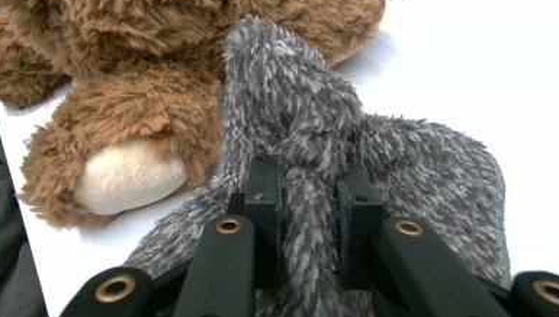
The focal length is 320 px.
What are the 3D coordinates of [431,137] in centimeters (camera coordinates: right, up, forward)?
(4.8, 0.7, 10.1)

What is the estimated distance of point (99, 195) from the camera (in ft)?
0.478

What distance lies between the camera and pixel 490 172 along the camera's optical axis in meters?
0.099

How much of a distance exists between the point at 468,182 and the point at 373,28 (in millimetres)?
130

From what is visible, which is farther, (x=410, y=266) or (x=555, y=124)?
(x=555, y=124)

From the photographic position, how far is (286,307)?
2.82 inches

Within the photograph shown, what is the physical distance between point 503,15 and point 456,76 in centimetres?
7.7

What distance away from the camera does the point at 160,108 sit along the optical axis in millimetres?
152

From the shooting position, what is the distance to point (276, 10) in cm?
17.2

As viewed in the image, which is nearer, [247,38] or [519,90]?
[247,38]

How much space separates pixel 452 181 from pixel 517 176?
0.087m

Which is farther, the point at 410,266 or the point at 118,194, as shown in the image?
the point at 118,194

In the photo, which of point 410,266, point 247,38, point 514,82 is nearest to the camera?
point 410,266

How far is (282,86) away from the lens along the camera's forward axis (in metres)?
0.095

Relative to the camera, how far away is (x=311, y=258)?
74mm

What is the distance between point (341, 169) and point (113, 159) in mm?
110

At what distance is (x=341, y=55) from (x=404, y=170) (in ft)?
0.378

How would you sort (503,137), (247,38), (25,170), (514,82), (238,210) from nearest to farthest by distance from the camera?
(238,210), (247,38), (25,170), (503,137), (514,82)

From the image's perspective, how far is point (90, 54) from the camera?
0.158 metres

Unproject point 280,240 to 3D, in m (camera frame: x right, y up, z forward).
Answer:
(0.000, -0.020, 0.076)

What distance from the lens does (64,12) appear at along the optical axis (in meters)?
0.148

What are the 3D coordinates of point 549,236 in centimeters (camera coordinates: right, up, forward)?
(11.6, -3.3, 14.0)

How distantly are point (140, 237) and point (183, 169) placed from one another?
0.040 metres
